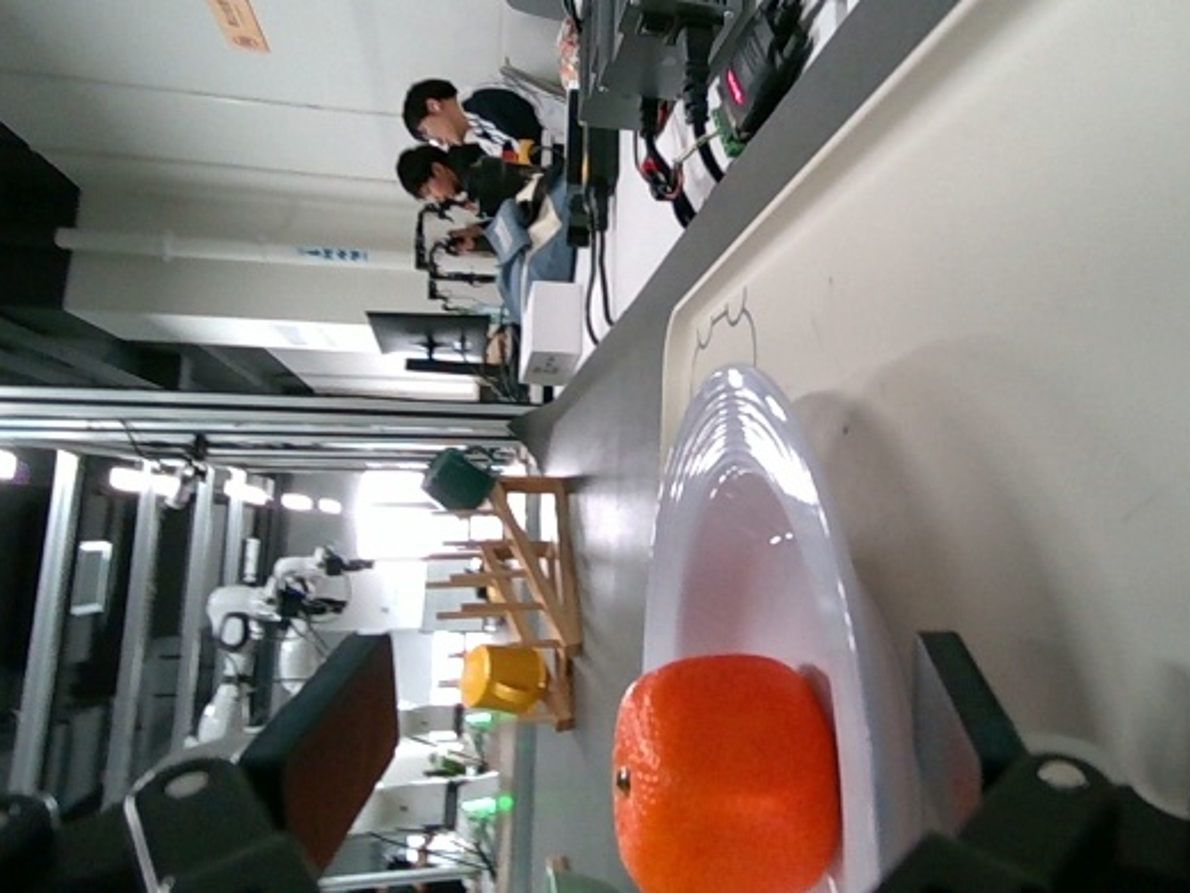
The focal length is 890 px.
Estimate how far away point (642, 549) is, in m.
0.573
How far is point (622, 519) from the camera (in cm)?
65.1
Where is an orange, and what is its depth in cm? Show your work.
Position in the image: (725, 763)
Edge pixels: (613, 774), (837, 774)
Size in the image = 837 - 613 = 224 px
True size ≈ 6.3 cm
Depth = focal length × true size / size in the image = 890 × 6.3 / 224 = 25.0 cm
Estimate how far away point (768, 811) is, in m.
0.227
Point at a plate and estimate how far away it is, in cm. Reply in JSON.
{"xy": [754, 576], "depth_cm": 32.8}
